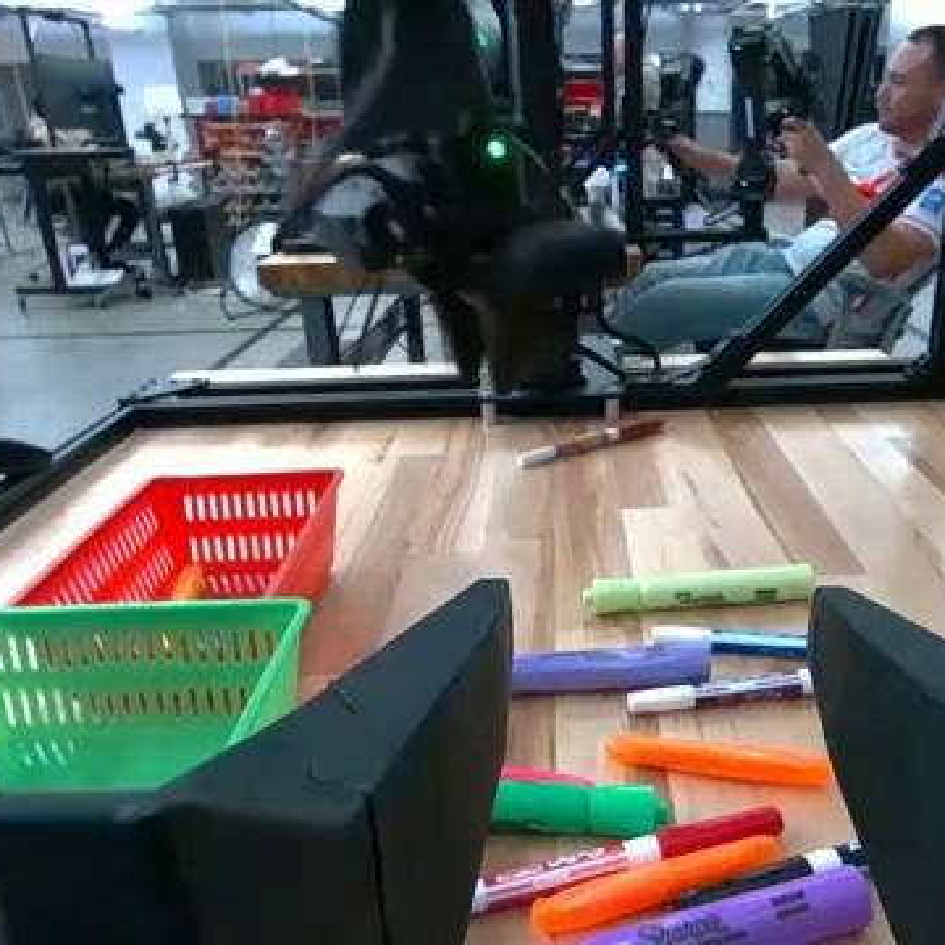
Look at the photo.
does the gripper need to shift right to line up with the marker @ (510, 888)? no
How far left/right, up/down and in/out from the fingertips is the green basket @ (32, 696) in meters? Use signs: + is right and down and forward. (-0.251, 0.152, 0.207)
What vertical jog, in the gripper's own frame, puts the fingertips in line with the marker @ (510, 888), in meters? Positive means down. 0.167
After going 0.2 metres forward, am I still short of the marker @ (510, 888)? no
